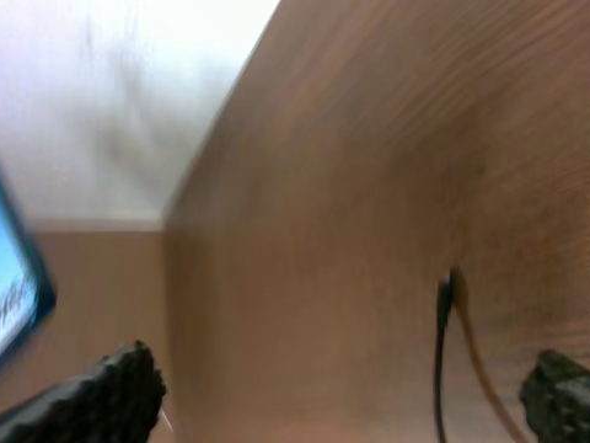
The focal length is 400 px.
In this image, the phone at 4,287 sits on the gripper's left.
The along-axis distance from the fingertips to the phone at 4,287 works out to 7cm.
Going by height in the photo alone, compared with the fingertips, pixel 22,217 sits higher.
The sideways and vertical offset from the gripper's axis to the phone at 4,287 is 14cm left and 2cm down.
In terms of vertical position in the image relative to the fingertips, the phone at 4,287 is further up.
